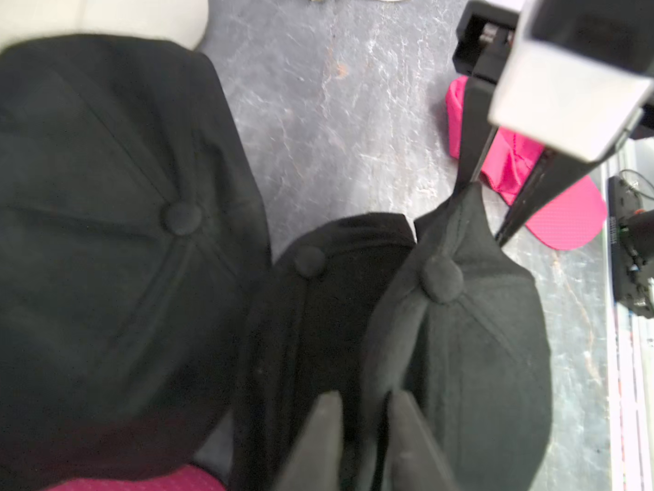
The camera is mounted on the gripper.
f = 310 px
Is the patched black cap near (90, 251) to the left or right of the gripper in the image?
left

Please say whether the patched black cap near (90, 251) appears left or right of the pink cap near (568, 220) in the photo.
left

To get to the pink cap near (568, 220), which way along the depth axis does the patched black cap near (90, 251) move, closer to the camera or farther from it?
farther

